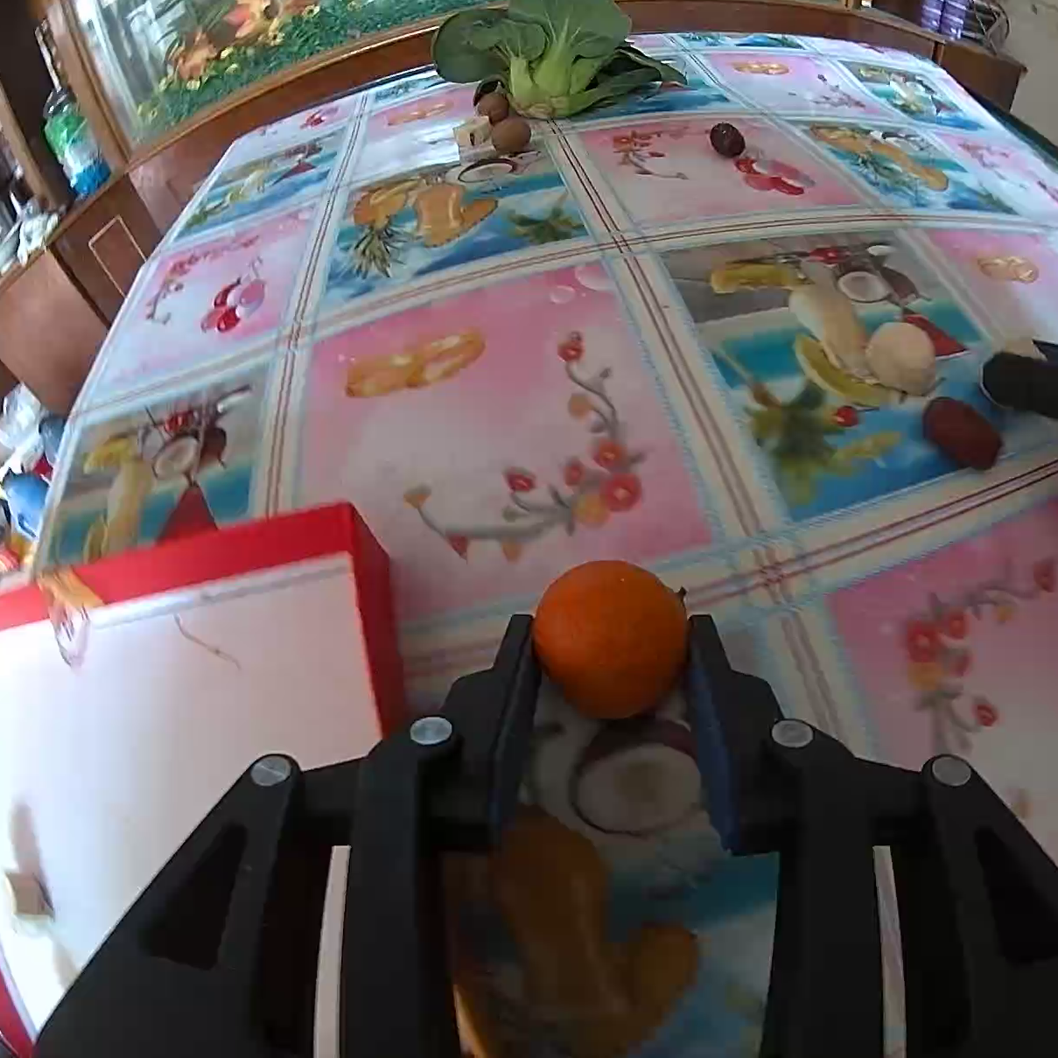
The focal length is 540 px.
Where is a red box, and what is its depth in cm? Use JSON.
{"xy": [177, 560], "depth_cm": 11.6}
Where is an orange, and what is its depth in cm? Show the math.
Location: (612, 639)
Edge pixels: (531, 636), (686, 643)
Apparent size = √((686 − 531)² + (643 − 636)²) = 155 px
True size ≈ 3.1 cm
Depth = focal length × true size / apparent size = 540 × 3.1 / 155 = 10.8 cm
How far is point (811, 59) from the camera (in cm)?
35.6
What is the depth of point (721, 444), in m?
0.157
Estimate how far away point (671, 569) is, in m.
0.139
